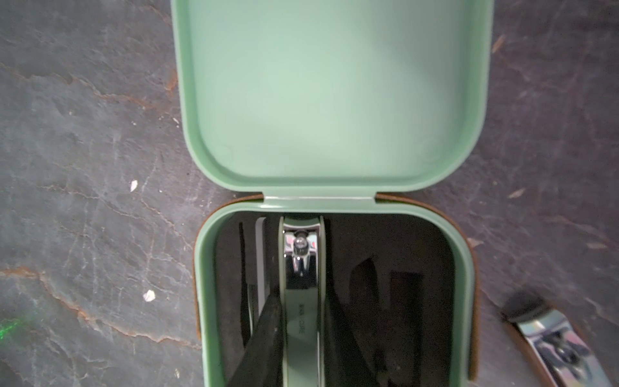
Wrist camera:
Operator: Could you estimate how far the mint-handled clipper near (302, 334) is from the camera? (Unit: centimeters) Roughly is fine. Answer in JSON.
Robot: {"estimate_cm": 8}
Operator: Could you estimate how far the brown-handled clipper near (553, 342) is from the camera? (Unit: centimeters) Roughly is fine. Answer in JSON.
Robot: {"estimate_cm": 8}
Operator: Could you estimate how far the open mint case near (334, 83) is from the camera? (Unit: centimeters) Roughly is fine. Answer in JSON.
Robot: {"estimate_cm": 8}
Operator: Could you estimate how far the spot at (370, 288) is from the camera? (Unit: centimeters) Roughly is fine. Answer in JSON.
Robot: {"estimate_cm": 9}
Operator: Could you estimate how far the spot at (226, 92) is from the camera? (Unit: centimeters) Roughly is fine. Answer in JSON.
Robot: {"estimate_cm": 9}
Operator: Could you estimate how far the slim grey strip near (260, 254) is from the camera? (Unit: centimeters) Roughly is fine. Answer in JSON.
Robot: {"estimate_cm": 10}
